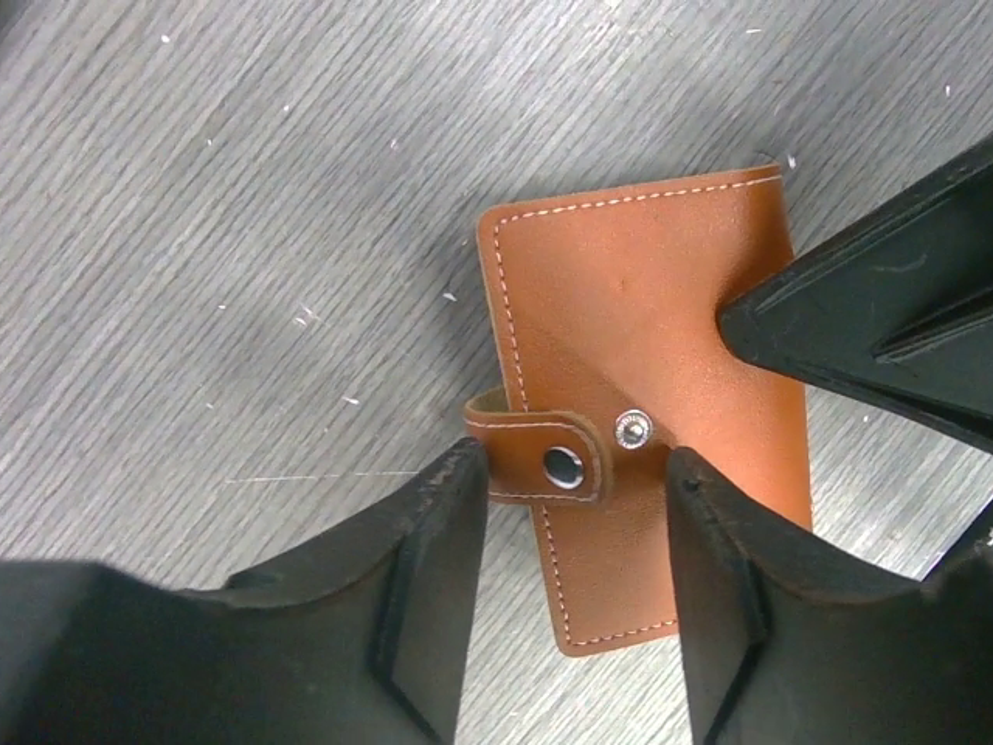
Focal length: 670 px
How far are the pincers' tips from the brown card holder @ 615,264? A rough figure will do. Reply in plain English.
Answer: The gap between the jaw tips and the brown card holder @ 615,264 is about 0.04 m.
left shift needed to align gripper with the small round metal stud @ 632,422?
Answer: no
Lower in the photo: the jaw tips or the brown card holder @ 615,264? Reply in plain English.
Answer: In the photo, the jaw tips appear lower than the brown card holder @ 615,264.
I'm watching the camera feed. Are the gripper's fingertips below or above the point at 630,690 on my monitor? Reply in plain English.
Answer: In the picture, the gripper's fingertips are above the point at 630,690.
